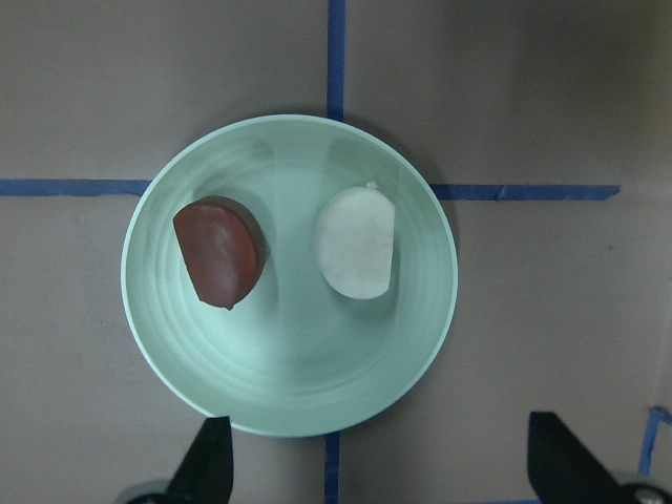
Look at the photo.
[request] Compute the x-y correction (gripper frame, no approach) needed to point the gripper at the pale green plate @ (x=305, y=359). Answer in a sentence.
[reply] Go 3.6 centimetres to the left and 3.2 centimetres down.
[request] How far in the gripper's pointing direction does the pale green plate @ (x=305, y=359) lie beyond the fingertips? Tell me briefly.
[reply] 16.4 centimetres.
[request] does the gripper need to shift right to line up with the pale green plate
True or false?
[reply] False.
